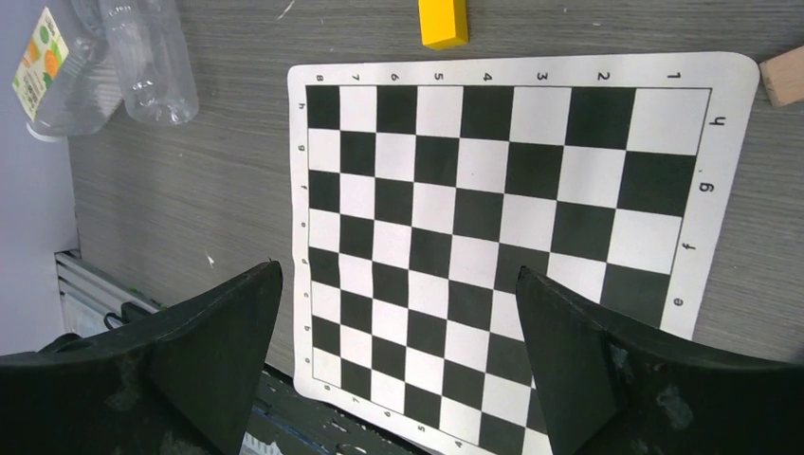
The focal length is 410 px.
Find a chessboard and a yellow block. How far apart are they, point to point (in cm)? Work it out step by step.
Chessboard: at (481, 168), depth ≈ 30.2 cm
Yellow block: at (450, 32), depth ≈ 26.9 cm
Offset across the image ≈ 8.8 cm
Depth offset = 30.2 − 26.9 = 3.3 cm
Total distance = √(offset across the image² + depth offset²) = √(8.8² + 3.3²) = 9.4 cm
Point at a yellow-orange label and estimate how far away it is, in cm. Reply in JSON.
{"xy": [45, 51], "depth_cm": 41.3}
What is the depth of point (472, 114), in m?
0.297
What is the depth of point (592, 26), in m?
0.250
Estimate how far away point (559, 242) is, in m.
0.285
